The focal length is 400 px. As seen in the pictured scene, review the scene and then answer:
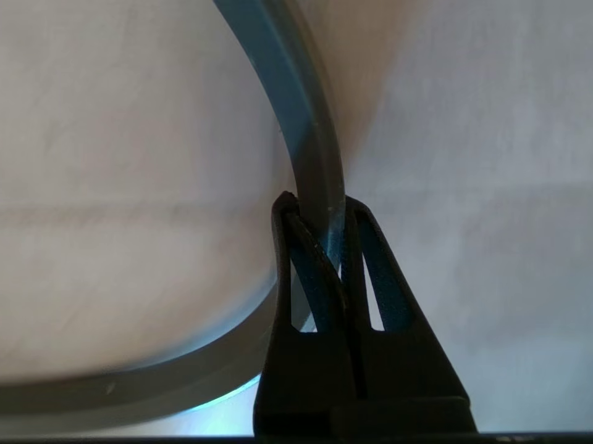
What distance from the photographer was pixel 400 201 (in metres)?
0.128

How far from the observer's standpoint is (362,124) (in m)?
0.106

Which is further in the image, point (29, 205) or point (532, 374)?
point (532, 374)

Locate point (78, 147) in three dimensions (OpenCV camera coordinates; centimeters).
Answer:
(-5.8, -2.0, 10.5)

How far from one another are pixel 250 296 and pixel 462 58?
10.9 centimetres

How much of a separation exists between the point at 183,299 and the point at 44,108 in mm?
81

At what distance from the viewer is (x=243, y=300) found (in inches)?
6.16

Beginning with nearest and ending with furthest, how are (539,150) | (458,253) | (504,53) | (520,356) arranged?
(504,53) → (539,150) → (458,253) → (520,356)

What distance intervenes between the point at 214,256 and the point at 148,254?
0.072ft

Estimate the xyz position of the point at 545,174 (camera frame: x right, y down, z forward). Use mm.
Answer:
(83, -16, 131)

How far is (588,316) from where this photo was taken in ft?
0.688

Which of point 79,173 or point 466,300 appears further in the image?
point 466,300

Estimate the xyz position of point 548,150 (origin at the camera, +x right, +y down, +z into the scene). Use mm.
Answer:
(80, -23, 124)

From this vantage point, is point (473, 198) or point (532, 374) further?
point (532, 374)

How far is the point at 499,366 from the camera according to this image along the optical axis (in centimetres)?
23.5

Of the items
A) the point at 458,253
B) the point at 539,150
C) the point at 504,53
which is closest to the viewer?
the point at 504,53

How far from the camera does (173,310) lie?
155mm

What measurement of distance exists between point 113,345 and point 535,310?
0.646 feet

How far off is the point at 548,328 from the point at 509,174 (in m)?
0.130

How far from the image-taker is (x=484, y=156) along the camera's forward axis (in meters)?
0.121

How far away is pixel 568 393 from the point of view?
0.297 m

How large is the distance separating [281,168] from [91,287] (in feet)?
0.265

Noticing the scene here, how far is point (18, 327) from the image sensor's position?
14.7cm
